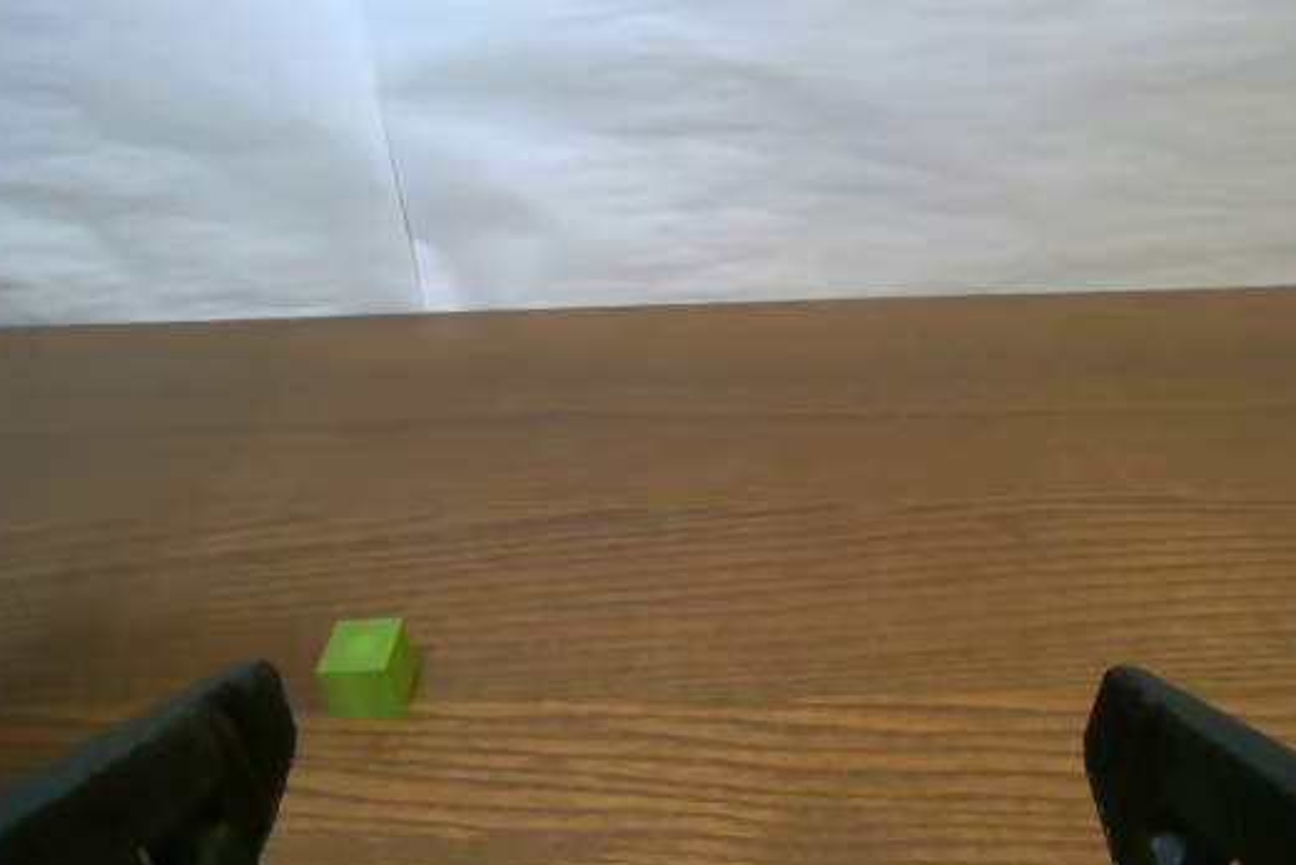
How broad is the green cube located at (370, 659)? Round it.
4 centimeters, roughly.
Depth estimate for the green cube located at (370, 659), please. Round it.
31 centimeters.
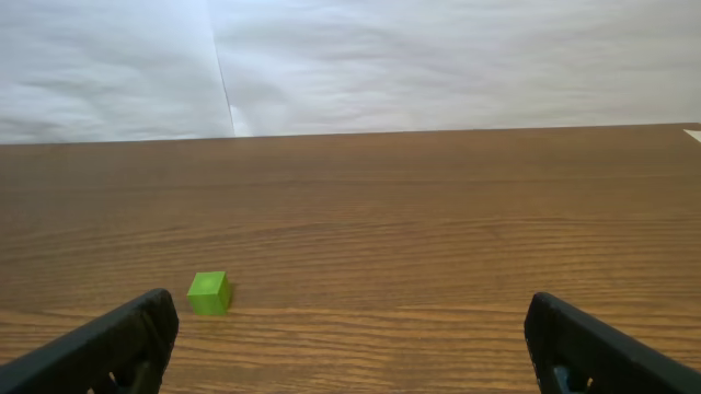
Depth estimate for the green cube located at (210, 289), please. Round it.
31 centimeters.
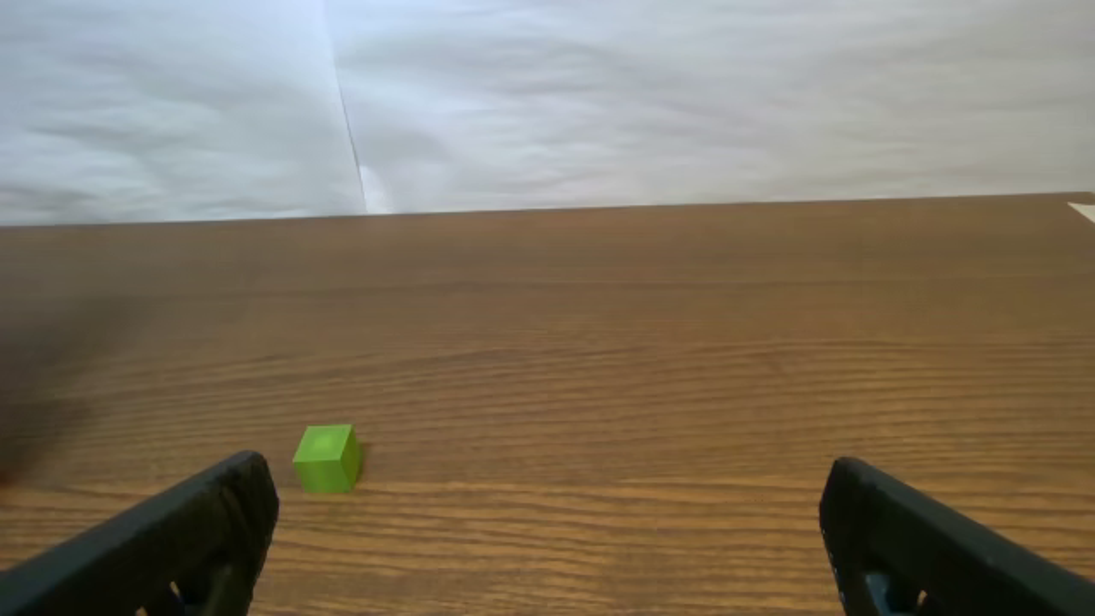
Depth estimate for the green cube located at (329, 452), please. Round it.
31 centimeters.
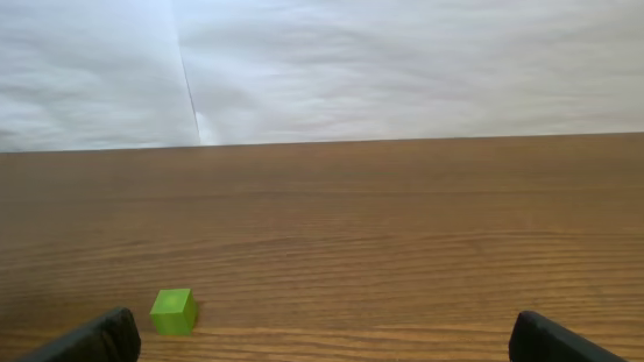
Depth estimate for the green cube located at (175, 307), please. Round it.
31 centimeters.
